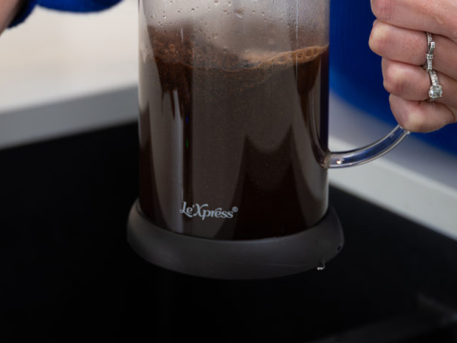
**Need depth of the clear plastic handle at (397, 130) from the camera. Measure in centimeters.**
Approximately 80.5 cm.

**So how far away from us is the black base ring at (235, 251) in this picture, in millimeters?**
Depth: 765 mm.

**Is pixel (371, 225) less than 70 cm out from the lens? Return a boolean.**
False

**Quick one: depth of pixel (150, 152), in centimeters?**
Its depth is about 78.8 cm.

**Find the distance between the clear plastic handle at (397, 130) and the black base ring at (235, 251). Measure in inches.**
About 4.4 in apart.

